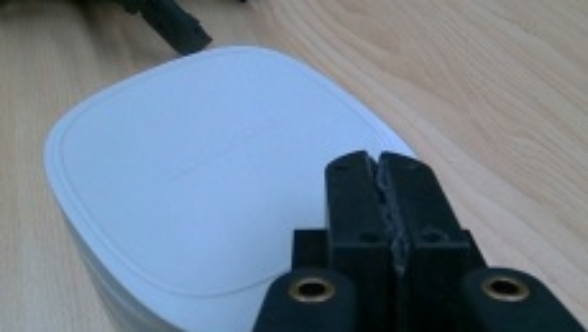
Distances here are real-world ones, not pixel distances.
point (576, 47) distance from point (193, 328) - 35.4 cm
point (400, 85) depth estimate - 33.4 cm
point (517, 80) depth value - 33.7 cm
